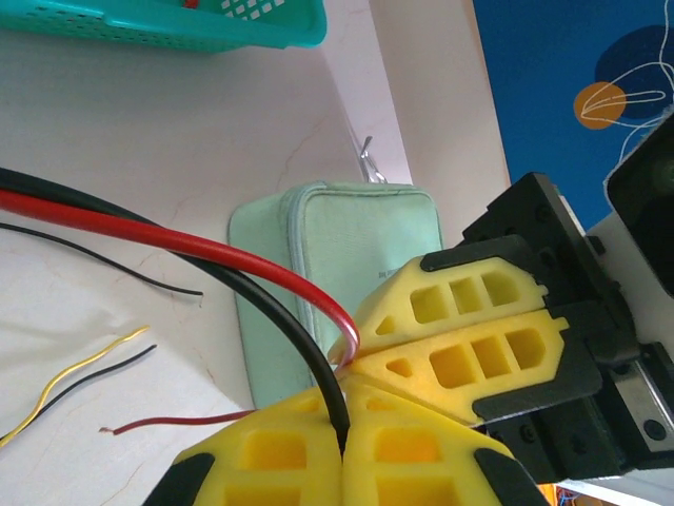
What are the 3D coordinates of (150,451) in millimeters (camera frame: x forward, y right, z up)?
(303, -138, -147)

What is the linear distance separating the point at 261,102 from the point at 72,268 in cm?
24.8

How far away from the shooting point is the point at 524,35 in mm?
589

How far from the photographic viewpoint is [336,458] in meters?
0.063

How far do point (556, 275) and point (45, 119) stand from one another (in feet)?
1.048

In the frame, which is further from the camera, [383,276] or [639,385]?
[383,276]

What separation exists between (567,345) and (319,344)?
22.5 centimetres

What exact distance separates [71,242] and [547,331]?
0.947ft

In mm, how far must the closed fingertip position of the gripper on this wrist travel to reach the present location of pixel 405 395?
22

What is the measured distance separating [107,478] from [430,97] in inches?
26.00

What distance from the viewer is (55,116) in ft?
0.924

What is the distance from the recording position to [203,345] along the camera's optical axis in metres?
0.347

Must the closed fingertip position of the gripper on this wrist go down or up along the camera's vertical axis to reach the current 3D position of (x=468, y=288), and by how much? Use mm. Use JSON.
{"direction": "up", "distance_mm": 24}

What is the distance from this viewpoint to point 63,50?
0.291m

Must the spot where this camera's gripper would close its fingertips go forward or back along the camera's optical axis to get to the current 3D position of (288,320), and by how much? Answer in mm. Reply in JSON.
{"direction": "back", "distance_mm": 23}

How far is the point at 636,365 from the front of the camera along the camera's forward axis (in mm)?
128

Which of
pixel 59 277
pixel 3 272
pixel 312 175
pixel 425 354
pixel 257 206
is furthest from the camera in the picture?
pixel 312 175

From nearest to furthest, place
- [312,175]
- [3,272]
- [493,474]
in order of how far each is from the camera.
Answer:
[493,474]
[3,272]
[312,175]

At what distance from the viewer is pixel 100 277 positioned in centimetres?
29.1

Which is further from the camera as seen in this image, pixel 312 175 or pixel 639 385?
pixel 312 175

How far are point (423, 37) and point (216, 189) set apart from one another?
48.7cm

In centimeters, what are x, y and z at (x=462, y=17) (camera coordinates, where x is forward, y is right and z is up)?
(63.1, 19.3, 36.1)

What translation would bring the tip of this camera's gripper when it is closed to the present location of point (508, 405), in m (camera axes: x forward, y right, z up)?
(0.015, 0.044, -0.006)

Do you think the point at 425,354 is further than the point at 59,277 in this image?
No

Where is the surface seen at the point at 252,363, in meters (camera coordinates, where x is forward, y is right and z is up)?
(0.370, -0.076, -0.099)

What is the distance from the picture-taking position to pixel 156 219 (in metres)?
0.329

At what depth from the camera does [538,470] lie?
143 millimetres
